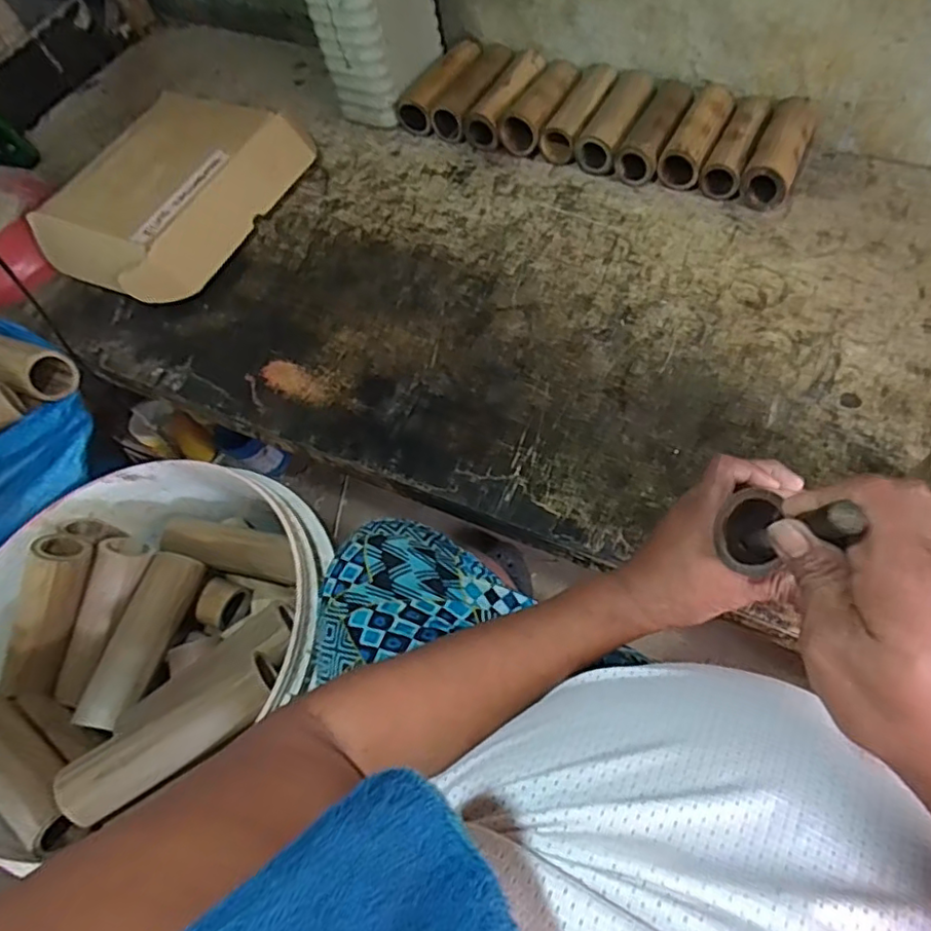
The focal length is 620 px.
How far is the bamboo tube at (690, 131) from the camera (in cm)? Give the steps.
Edge pixels: (720, 85), (669, 188)
Physical size ≈ 15.3 cm
Size in pixels = √((720 - 669)² + (188 - 85)²) = 115 px
Distance from the camera = focal length · physical size / size in pixels = 620 · 15.3 / 115 = 82.5 cm
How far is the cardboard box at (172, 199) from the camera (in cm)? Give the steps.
Edge pixels: (80, 281), (271, 111)
Physical size ≈ 32.9 cm
Size in pixels = √((271 - 80)² + (281 - 111)²) = 256 px
Distance from the camera = focal length · physical size / size in pixels = 620 · 32.9 / 256 = 79.7 cm
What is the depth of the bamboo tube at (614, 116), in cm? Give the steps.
Edge pixels: (639, 71), (586, 173)
Physical size ≈ 15.8 cm
Size in pixels = √((639 - 586)² + (173 - 71)²) = 115 px
Distance from the camera = focal length · physical size / size in pixels = 620 · 15.8 / 115 = 85.2 cm
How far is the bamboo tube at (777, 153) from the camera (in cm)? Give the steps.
Edge pixels: (807, 99), (752, 208)
Physical size ≈ 15.7 cm
Size in pixels = √((807 - 752)² + (208 - 99)²) = 122 px
Distance from the camera = focal length · physical size / size in pixels = 620 · 15.7 / 122 = 79.8 cm
